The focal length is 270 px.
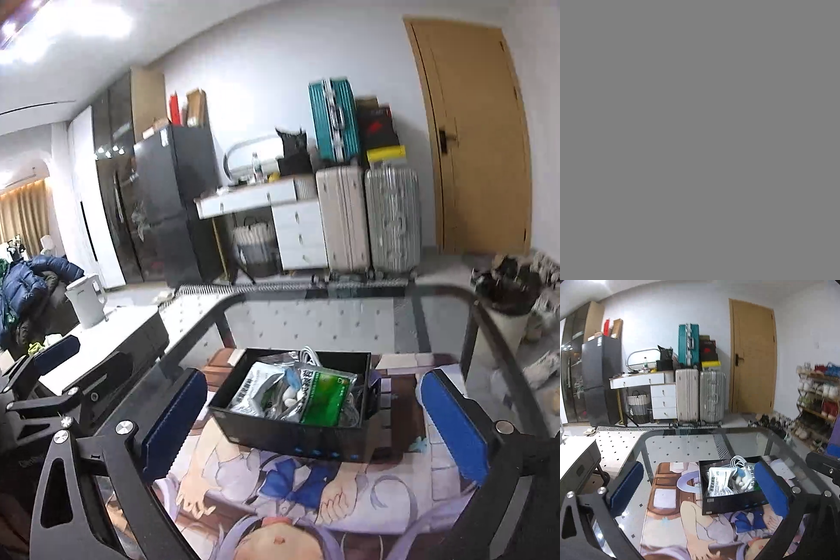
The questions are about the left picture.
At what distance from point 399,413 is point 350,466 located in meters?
0.097

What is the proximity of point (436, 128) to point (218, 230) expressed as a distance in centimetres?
196.2

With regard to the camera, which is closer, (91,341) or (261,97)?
(91,341)

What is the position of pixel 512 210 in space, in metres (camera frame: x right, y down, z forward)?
(1.888, -0.636, 1.504)

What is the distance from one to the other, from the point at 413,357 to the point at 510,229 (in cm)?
216.3

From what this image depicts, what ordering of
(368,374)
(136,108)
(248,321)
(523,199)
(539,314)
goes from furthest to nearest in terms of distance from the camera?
(136,108)
(523,199)
(539,314)
(248,321)
(368,374)

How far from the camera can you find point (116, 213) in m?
2.400

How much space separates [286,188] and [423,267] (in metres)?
1.115

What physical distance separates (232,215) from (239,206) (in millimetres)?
477

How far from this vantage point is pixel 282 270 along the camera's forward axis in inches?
81.69

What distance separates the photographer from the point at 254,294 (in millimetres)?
761

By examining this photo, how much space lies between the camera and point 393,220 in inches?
59.23

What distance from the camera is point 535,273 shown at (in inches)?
40.98

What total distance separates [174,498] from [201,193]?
7.397ft

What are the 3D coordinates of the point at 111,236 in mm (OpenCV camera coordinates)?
(-1935, -518, 2557)

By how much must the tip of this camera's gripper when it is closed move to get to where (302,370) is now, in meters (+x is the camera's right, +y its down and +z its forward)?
(0.006, 0.050, 0.145)

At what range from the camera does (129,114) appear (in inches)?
74.26

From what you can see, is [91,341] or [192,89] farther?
[192,89]

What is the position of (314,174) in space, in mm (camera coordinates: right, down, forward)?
(214, -720, 1682)

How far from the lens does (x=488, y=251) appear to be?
1.733 metres

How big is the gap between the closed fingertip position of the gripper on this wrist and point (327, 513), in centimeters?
19.1

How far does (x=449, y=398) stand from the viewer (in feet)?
0.243

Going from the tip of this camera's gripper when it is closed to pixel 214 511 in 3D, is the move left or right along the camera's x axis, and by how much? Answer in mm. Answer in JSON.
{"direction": "left", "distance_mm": 100}

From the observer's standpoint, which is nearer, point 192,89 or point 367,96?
point 367,96

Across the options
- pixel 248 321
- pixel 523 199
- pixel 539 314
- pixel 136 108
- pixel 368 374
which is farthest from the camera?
pixel 136 108

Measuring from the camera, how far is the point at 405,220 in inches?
57.83

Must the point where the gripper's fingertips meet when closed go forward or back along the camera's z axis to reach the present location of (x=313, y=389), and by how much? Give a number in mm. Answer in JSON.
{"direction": "forward", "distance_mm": 129}
